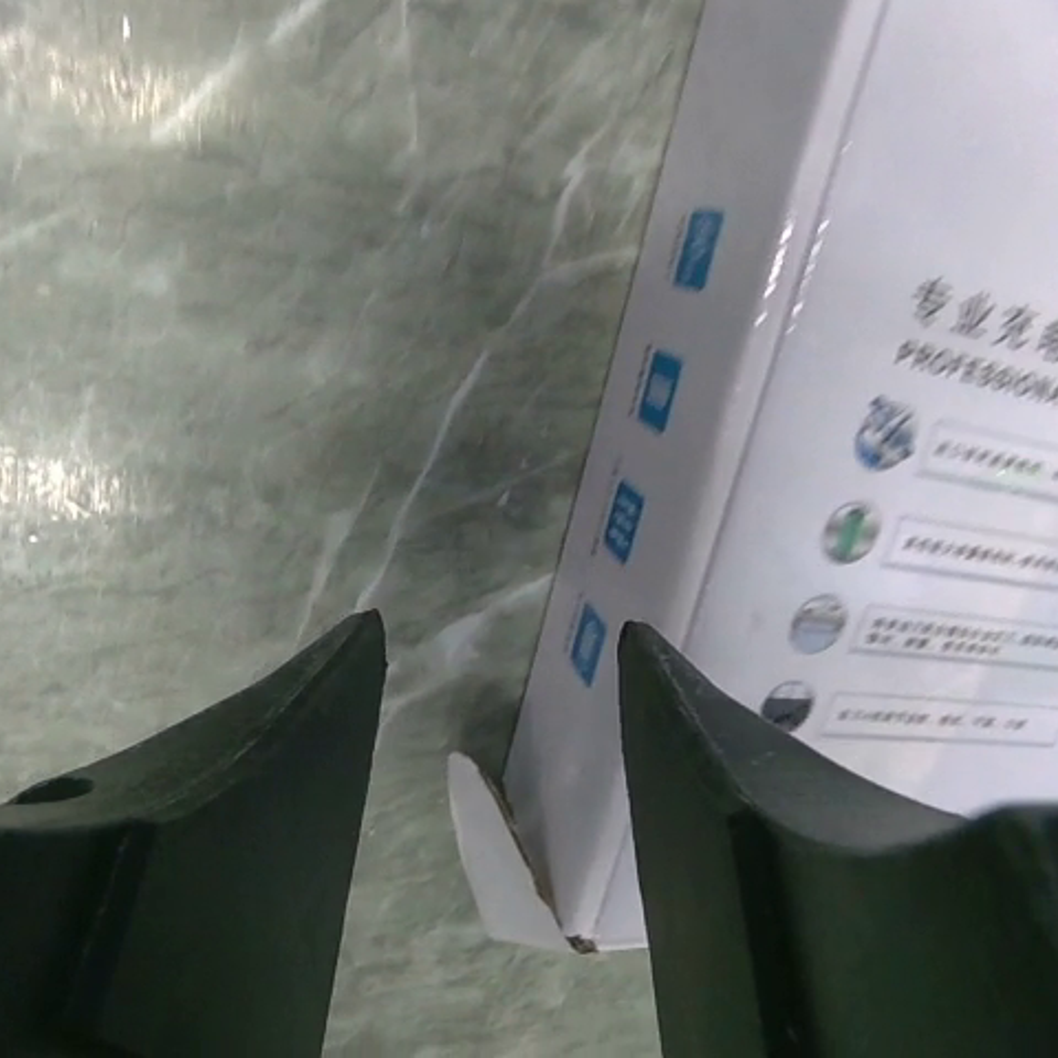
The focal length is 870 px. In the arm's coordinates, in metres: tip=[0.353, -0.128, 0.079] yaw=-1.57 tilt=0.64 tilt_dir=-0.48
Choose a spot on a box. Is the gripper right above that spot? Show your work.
Box: at (913, 479)
Where the gripper would land: (422, 523)
Offset right in the picture ≈ 0.087 m
Offset up in the picture ≈ 0.021 m
Picture right, in the arm's axes = (cos(yaw), sin(yaw)) = (cos(-1.57), sin(-1.57)) = (0.001, -1.000)
Picture up, in the arm's axes = (-sin(yaw), cos(yaw)) = (1.000, 0.001)
Move = offset right * picture right + offset up * picture up = 0.087 * (0.001, -1.000) + 0.021 * (1.000, 0.001) = (0.021, -0.087) m
Goal = tip + move = (0.353, -0.128) + (0.021, -0.087) = (0.374, -0.215) m
Length of the move = sqrt(0.021^2 + (-0.087)^2) = 0.089 m
Lined up (within 0.02 m)? 0.089 >= 0.02, so no
